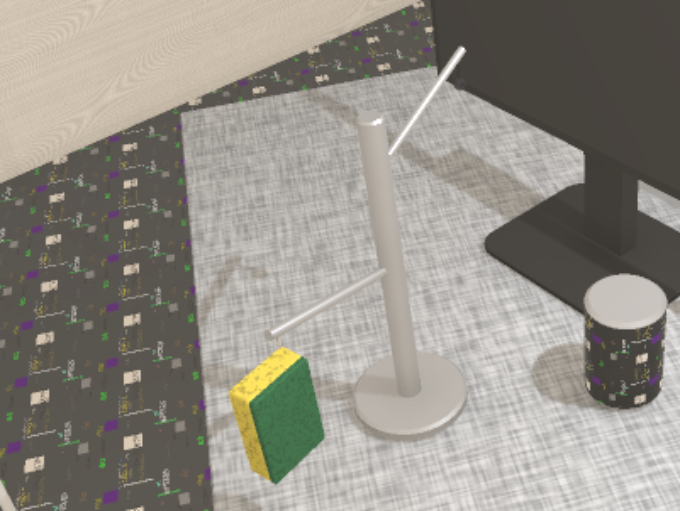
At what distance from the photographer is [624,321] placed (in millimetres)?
924

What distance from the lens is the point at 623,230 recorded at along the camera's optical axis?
1.129 metres

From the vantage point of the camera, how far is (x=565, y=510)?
35.90 inches

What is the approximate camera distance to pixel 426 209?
1.285 metres

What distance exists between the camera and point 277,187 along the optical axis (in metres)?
1.365

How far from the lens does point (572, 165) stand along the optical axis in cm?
131.5

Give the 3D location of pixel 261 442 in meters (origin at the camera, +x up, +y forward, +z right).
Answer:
(-0.143, 0.843, -0.059)

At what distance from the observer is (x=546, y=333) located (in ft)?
3.565

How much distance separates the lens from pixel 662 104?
0.976 m

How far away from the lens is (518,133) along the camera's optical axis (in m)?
1.389
